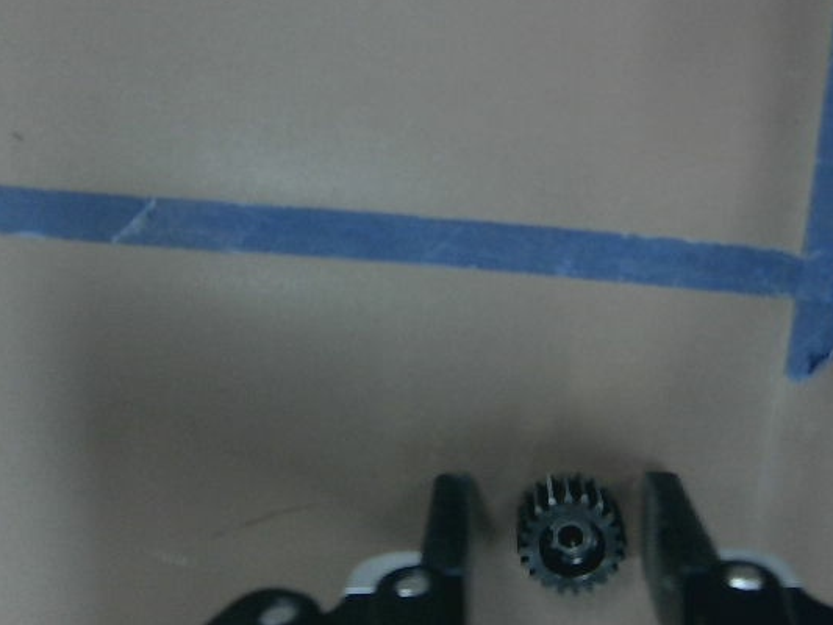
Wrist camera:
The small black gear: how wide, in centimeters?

2.2 cm

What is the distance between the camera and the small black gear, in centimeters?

14.8 cm

